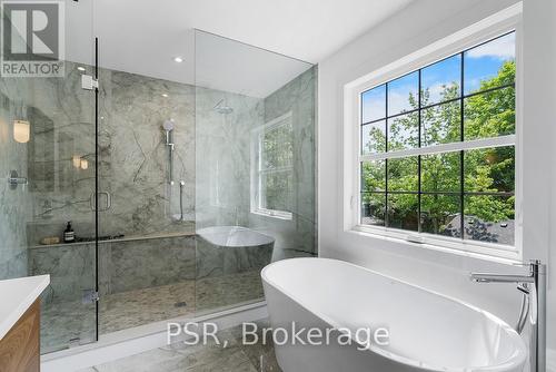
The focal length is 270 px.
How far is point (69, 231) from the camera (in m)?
2.092
